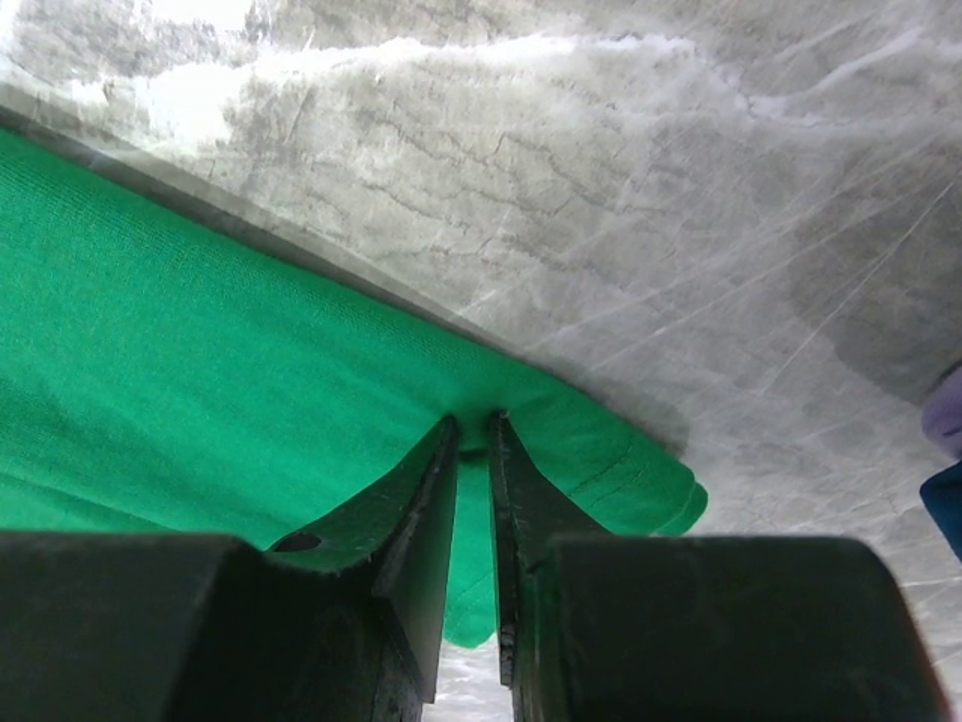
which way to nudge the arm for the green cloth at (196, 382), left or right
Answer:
left
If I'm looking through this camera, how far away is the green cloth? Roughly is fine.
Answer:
137 millimeters
